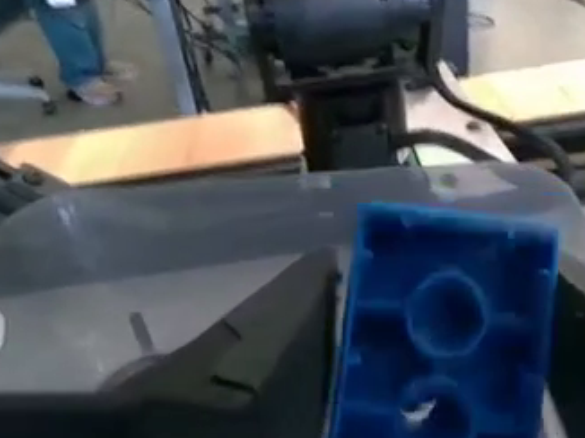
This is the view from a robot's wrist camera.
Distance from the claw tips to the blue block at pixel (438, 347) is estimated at 2.3 cm.
